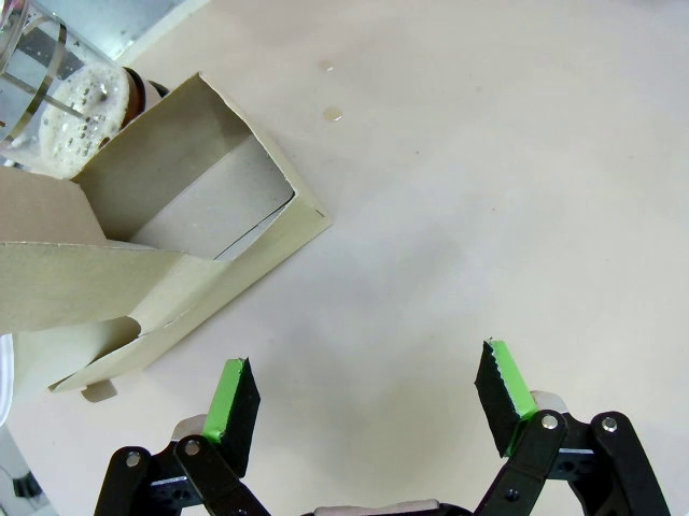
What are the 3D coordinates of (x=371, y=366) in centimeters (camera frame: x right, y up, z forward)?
(1.7, -6.4, 23.7)

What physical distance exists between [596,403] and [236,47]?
0.370 m

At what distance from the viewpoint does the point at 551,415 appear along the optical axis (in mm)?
88

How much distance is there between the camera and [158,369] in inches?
10.18

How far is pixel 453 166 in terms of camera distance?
236mm

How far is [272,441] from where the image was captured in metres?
0.243

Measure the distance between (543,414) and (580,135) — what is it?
8.51 inches

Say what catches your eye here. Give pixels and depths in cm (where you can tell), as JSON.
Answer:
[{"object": "glass jug", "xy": [43, 63]}, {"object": "drink", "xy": [138, 92], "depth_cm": 21.9}]

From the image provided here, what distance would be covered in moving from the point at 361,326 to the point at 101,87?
22.1 cm

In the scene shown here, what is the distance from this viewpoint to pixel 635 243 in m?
0.215

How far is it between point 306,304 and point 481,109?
0.570 feet

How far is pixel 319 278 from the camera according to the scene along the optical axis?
0.803ft

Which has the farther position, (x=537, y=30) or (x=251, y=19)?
(x=251, y=19)

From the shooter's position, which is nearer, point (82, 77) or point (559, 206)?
point (82, 77)

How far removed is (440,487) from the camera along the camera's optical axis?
225 mm

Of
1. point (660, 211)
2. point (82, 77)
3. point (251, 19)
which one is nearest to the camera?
point (82, 77)

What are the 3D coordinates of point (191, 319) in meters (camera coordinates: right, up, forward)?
(-0.093, -0.034, 0.224)

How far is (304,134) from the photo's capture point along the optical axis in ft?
0.827
